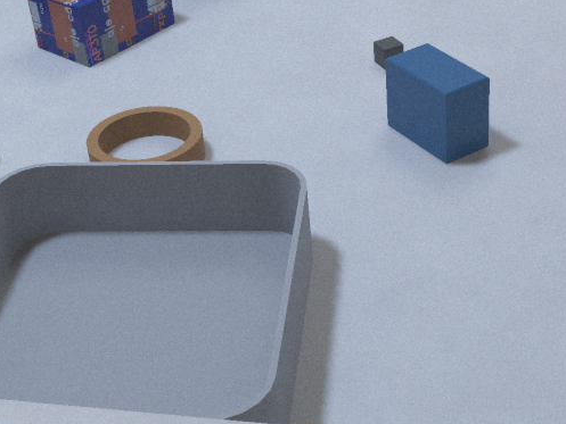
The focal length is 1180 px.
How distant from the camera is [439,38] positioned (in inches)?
44.07

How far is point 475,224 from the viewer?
866 millimetres

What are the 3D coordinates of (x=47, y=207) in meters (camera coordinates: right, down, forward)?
(-0.176, -0.003, 0.885)

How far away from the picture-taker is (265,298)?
811mm

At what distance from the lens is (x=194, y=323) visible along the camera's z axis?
0.796 m

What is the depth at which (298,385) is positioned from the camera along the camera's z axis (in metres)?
0.741

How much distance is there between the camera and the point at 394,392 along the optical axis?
72.9 centimetres

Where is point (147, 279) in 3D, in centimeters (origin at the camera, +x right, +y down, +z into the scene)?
(-9.6, 4.8, 84.0)

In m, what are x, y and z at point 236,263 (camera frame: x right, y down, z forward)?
(-0.033, 0.037, 0.847)

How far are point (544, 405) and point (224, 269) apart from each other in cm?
25.2

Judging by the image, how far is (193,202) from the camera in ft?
2.853

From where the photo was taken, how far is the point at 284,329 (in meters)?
0.694

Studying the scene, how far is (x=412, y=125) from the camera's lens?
95.7cm
